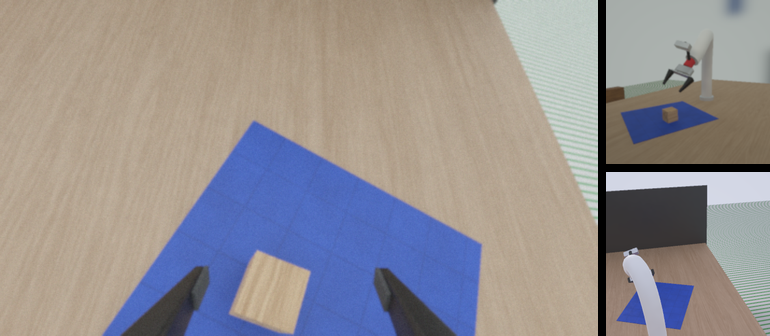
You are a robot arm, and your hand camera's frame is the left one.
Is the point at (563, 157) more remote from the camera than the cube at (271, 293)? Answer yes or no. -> Yes
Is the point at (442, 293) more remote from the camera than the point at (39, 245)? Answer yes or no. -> Yes
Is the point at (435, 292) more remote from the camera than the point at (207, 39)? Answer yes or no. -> No
